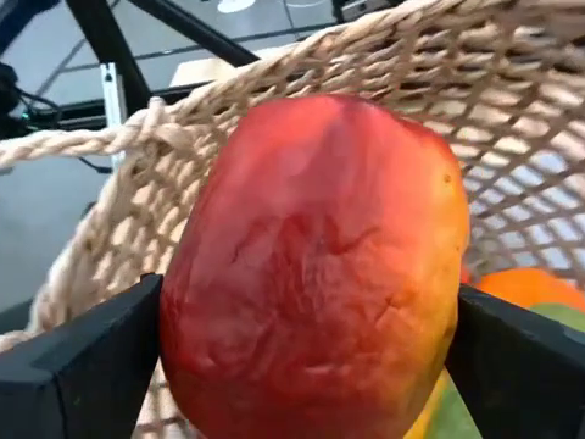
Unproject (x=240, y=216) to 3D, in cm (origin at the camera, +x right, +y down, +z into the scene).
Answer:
(-1.1, -0.1, 8.1)

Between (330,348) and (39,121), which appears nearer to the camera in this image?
(330,348)

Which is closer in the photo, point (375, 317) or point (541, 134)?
point (375, 317)

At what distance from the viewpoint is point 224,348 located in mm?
79

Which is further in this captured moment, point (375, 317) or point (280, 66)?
point (280, 66)

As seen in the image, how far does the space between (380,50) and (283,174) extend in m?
0.150

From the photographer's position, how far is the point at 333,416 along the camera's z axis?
7.9cm

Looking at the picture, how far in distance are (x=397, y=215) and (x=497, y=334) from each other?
0.030 metres

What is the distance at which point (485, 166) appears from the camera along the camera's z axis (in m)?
0.318

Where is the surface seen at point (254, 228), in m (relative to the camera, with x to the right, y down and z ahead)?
(-0.008, 0.002, 0.080)

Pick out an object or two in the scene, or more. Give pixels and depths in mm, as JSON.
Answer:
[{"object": "red-yellow mango-like fruit", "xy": [322, 261], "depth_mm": 79}]

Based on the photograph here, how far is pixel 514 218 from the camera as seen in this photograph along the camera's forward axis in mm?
328

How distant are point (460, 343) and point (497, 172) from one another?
26.0cm

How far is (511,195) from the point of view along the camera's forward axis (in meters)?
0.321

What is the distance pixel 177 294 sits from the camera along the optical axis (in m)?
0.084

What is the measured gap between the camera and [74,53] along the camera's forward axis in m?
2.584

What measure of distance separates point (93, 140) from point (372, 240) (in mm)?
140

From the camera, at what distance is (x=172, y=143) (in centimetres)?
18.2
